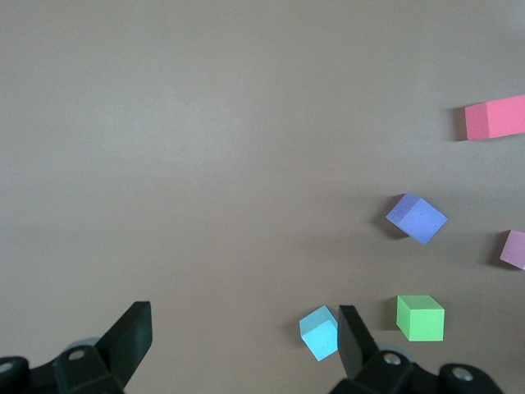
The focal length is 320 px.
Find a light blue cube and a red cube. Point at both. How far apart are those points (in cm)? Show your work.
Light blue cube: pixel (319, 333), depth ≈ 56.9 cm
Red cube: pixel (495, 117), depth ≈ 51.3 cm
Offset in the image plane ≈ 46.6 cm
Depth offset = 56.9 - 51.3 = 5.6 cm
Total distance = √(offset in the image plane² + depth offset²) = √(46.6² + 5.6²) = 46.9 cm
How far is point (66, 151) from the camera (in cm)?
60.2
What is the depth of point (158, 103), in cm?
58.5
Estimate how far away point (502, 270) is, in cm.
60.5
